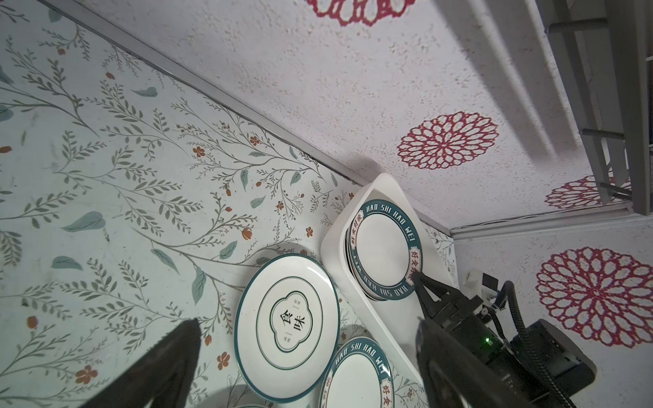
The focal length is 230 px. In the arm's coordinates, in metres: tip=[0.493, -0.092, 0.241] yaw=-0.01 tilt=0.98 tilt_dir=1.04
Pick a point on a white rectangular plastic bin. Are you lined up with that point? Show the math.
White rectangular plastic bin: pixel (332, 254)
Spot straight below the gripper: (193, 302)
Gap right in the picture ~ 0.184 m
Gap up in the picture ~ 0.062 m
Picture right, in the arm's axes = (cos(yaw), sin(yaw)) = (cos(-0.01), sin(-0.01)) = (1.000, -0.010)
Picture up, in the arm's axes = (-sin(yaw), cos(yaw)) = (0.010, 1.000)
Move = gap right * picture right + gap up * picture up = 0.184 * (1.000, -0.010) + 0.062 * (0.010, 1.000) = (0.185, 0.060) m
Target = tip + move = (0.493, -0.092) + (0.185, 0.060) = (0.678, -0.032) m
Distance to move = sqrt(0.185**2 + 0.060**2) = 0.194 m
Lined up (within 0.02 m)? 0.194 >= 0.02, so no
